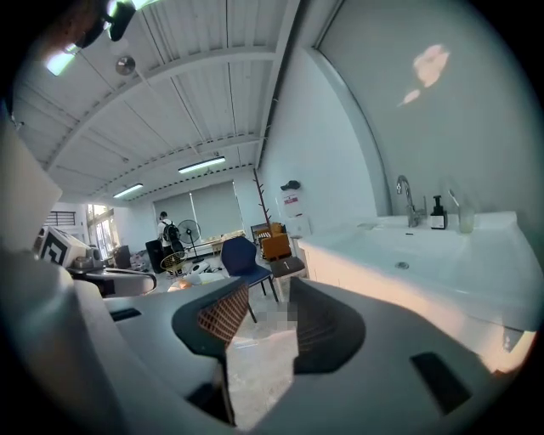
| estimated 3D distance, pixel (273, 257) to pixel (238, 201) | 260 centimetres |
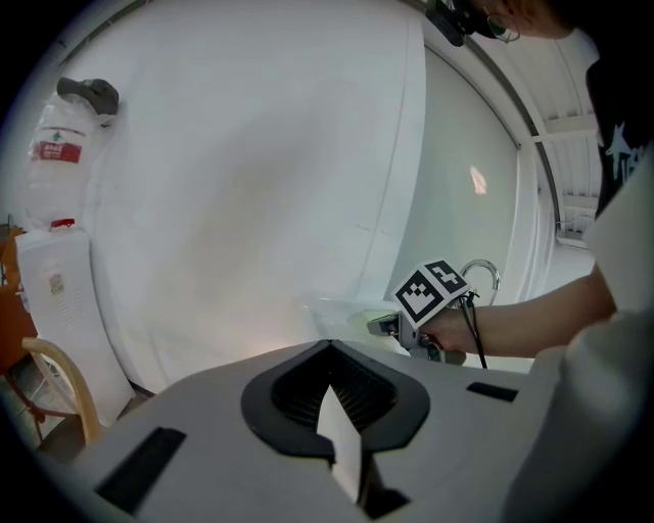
| estimated 3D distance, pixel (453, 313) to pixel (358, 164) | 38 centimetres |
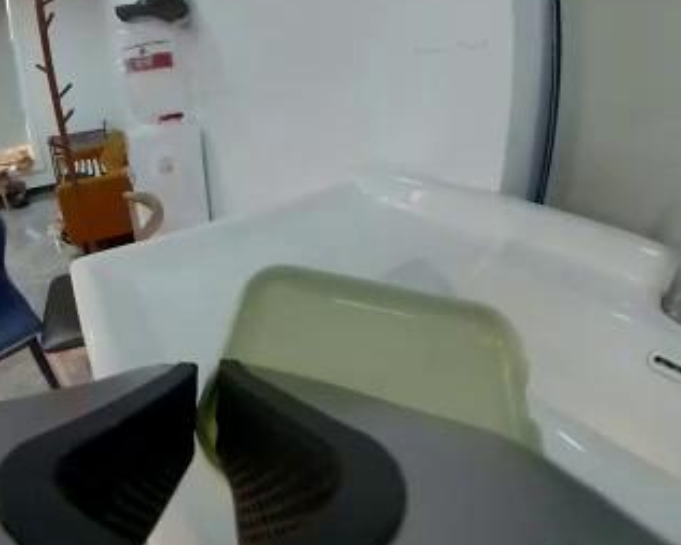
| estimated 3D distance, pixel (123, 257) to pixel (511, 218) | 51 centimetres |
